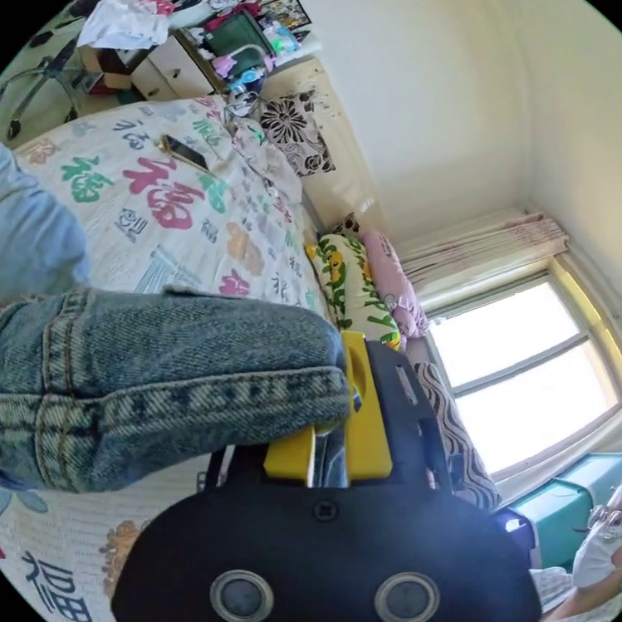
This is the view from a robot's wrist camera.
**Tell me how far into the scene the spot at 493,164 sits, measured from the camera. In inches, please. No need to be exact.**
61 in.

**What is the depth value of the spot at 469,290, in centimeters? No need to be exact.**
172 cm.

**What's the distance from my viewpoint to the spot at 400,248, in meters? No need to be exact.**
2.16 m.

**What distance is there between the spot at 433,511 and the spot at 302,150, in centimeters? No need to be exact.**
164 cm.

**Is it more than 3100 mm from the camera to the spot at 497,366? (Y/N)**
N.

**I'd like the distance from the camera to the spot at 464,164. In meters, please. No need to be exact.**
1.61 m.

